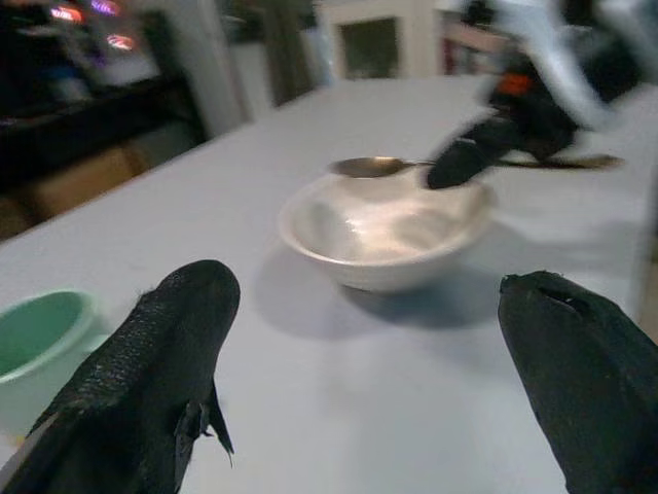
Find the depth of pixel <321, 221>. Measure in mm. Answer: 365
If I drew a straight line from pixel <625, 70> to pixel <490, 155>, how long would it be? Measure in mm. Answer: 75
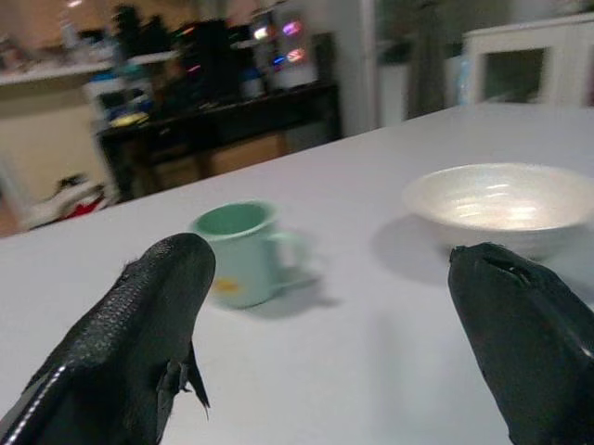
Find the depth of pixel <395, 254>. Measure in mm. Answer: 389
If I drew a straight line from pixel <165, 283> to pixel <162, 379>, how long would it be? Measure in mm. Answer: 18
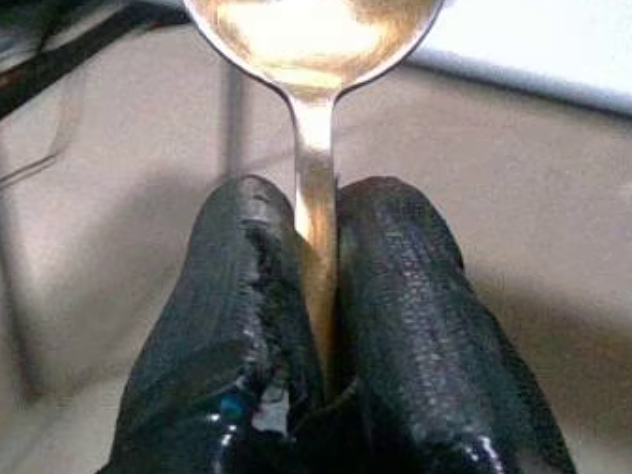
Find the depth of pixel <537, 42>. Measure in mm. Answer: 467
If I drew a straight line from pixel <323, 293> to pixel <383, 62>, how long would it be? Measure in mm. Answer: 48
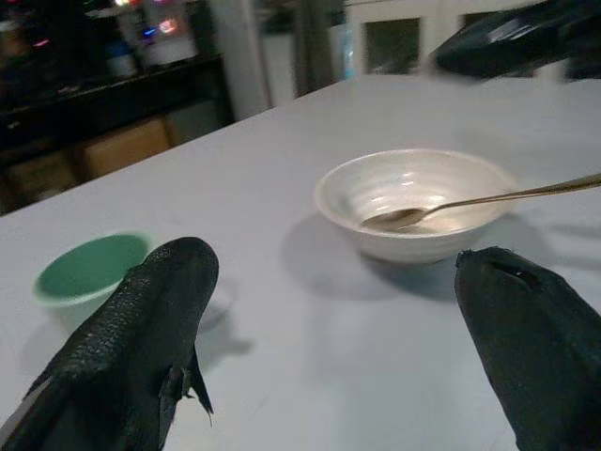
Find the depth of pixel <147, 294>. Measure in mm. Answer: 69
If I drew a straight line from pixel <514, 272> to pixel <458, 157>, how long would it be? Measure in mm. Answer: 302
